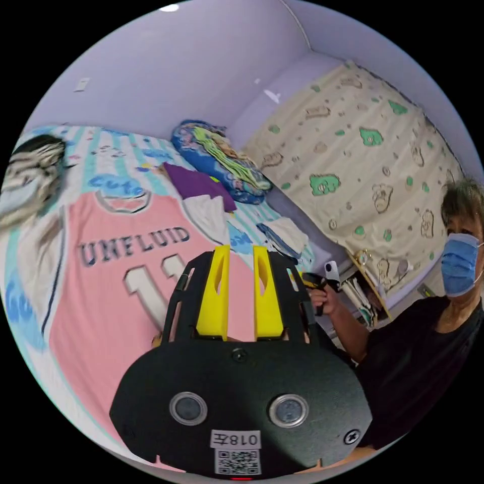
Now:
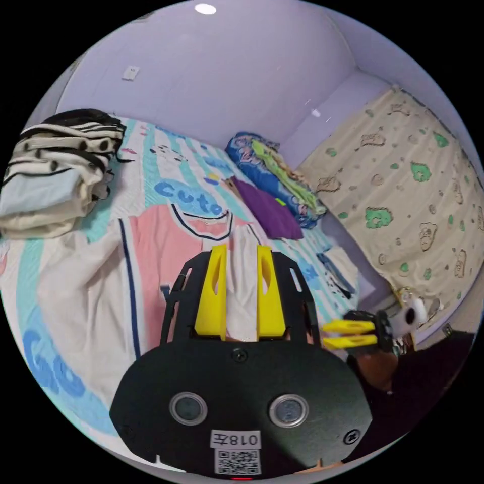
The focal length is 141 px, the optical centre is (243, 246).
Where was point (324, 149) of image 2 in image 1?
[267, 127]
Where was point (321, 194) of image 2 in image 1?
[265, 170]
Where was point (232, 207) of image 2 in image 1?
[155, 188]
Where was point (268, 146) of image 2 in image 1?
[212, 131]
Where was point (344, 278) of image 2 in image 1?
[287, 244]
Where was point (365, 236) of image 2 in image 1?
[312, 203]
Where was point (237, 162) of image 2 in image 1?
[179, 149]
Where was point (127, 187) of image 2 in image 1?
[69, 185]
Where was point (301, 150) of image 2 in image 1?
[246, 131]
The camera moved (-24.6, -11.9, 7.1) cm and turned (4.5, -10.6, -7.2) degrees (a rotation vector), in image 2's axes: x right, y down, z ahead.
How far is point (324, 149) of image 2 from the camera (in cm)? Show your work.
Same point in image 1: (267, 127)
Lens distortion: too large to triangulate
Estimated depth ≈ 128.0 cm
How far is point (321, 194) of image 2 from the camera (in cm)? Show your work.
Same point in image 1: (265, 170)
Lens distortion: too large to triangulate
Estimated depth ≈ 139.3 cm
